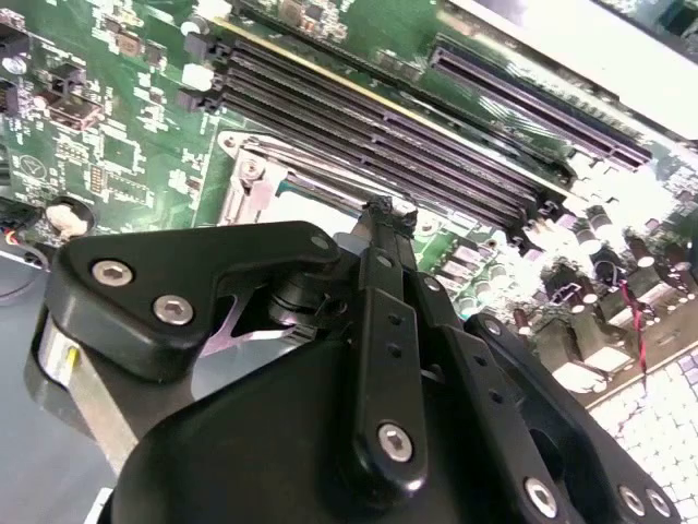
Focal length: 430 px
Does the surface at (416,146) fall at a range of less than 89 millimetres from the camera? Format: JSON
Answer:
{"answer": false}
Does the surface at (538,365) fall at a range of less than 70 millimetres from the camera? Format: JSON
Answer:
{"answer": false}
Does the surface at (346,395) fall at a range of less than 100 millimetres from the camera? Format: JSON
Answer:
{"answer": true}
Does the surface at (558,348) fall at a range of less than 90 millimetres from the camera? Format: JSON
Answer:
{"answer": false}
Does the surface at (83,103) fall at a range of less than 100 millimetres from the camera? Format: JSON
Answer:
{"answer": false}
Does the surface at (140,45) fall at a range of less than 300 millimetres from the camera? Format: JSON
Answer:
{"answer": true}
